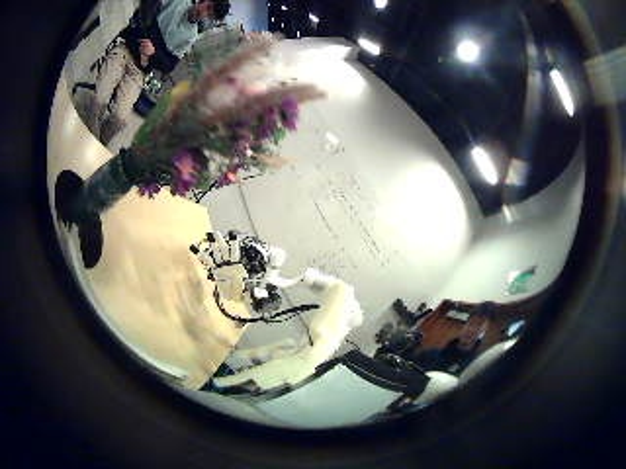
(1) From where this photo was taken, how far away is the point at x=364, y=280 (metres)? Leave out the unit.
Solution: 1.019
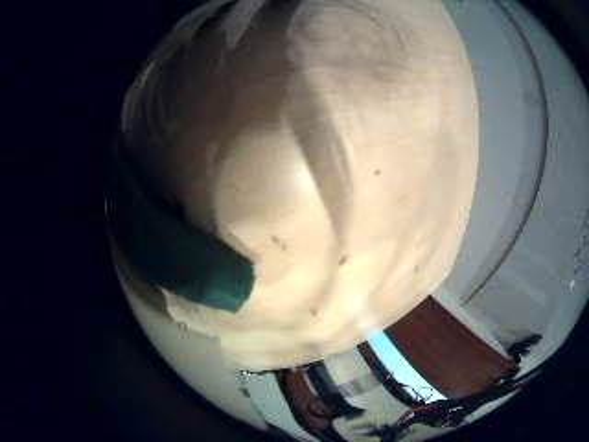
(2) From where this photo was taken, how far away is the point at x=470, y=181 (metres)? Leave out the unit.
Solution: 0.148
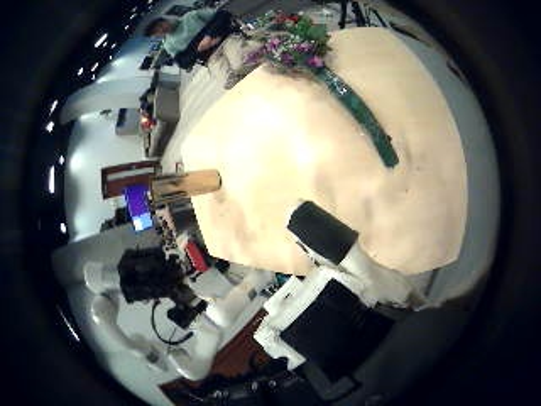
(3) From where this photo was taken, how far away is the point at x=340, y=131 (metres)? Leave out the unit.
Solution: 0.262
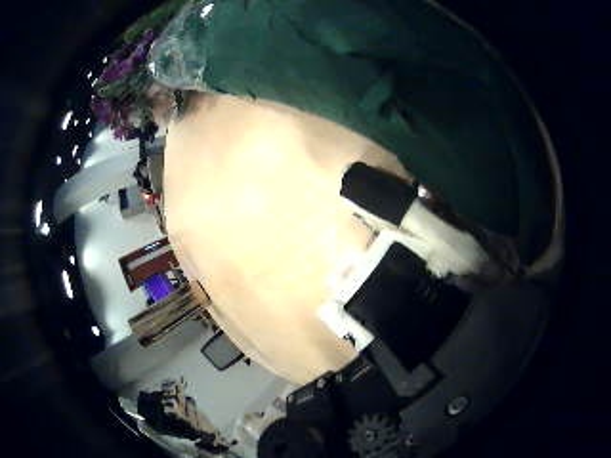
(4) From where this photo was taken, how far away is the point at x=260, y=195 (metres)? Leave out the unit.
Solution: 0.101
